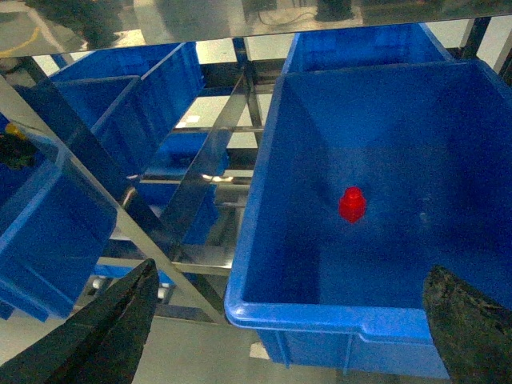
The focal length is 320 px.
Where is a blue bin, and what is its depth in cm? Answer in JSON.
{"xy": [404, 43], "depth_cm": 88.4}
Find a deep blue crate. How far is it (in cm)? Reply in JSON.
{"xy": [56, 226], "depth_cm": 46.0}
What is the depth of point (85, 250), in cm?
52.0
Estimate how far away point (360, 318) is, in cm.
25.0
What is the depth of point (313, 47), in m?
0.926
